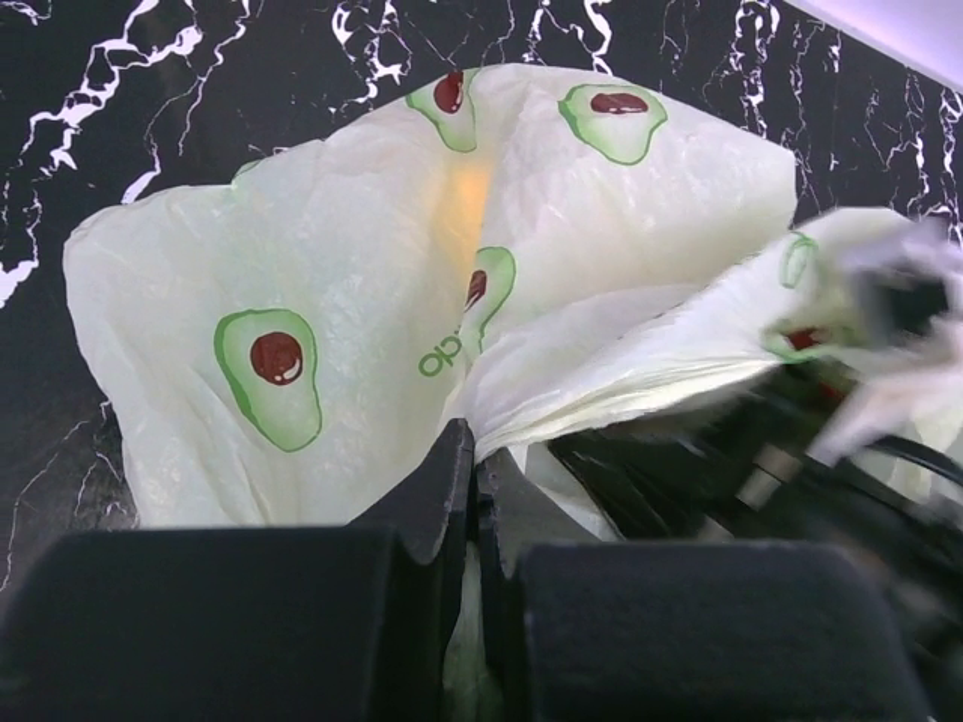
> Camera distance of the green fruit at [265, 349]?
Approximately 30.4 cm.
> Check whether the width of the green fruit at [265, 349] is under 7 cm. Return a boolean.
True
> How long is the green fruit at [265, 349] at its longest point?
Approximately 6.9 cm.
